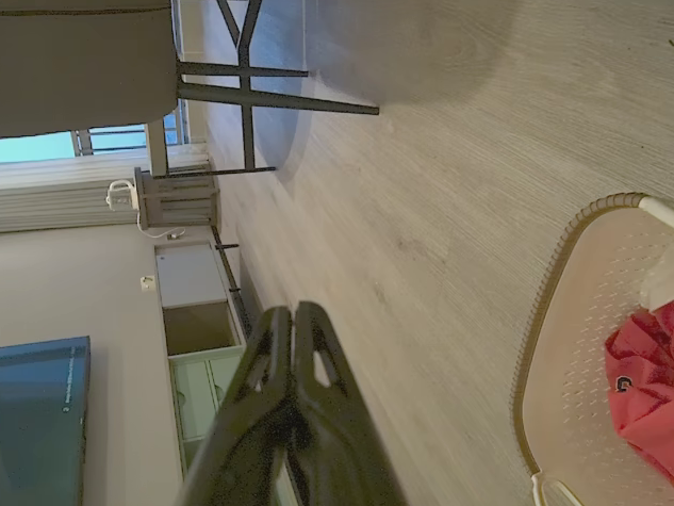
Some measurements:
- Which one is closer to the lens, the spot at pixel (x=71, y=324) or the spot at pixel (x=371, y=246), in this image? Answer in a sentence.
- The spot at pixel (x=371, y=246) sits closer.
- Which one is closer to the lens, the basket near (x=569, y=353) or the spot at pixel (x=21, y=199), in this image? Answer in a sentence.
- The basket near (x=569, y=353) sits closer.
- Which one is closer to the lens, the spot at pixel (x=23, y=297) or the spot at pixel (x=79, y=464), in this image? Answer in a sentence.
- The spot at pixel (x=79, y=464) sits closer.
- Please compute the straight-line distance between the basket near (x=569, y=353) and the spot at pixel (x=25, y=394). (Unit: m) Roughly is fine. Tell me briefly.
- Best guess: 2.3 m.
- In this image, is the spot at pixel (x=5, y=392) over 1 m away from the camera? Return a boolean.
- True
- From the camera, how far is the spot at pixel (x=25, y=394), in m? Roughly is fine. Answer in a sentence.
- The camera is 2.2 m from the spot at pixel (x=25, y=394).
